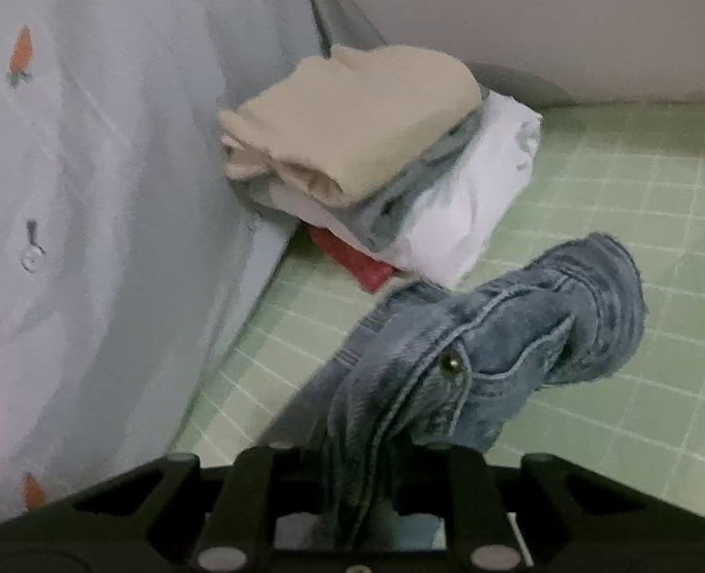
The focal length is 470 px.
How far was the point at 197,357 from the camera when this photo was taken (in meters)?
0.559

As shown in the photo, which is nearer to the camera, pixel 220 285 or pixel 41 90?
pixel 41 90

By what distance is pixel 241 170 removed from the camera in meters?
0.526

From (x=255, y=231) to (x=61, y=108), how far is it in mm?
322

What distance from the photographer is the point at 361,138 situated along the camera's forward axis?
0.373m

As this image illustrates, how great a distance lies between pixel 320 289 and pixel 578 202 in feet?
1.071

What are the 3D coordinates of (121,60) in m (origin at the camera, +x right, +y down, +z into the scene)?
(-0.244, -0.242, 0.404)

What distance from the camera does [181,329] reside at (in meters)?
0.530

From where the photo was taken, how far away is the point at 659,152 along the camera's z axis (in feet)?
1.211

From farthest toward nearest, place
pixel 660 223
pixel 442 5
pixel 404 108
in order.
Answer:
pixel 442 5 → pixel 404 108 → pixel 660 223

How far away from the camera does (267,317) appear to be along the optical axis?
62.3 centimetres

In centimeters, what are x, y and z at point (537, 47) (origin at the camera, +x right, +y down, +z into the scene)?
(21.4, -28.4, 46.2)

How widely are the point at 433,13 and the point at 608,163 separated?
0.287 meters

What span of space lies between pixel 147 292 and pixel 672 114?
2.001 feet

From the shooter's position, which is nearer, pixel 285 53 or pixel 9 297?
pixel 9 297

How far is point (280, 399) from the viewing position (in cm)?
48.7

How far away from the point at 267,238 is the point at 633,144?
0.485 metres

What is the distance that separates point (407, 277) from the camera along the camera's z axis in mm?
487

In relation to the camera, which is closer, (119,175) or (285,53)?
(119,175)

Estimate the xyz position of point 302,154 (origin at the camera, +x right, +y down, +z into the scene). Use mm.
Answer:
(-42, -110, 376)

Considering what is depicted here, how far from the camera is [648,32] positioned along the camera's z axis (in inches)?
13.61

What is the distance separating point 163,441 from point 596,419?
0.503 m

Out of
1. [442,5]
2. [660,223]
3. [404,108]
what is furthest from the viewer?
[442,5]
